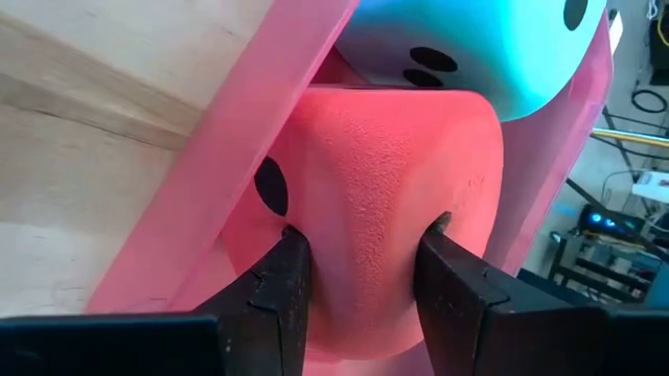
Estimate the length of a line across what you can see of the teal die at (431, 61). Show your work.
Real size ≈ 8.7 cm
Edges: (347, 61), (580, 61)
Size in the image = 580 − 347 = 233 px
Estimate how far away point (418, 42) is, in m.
0.11
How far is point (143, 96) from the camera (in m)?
0.12
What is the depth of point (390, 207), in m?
0.08
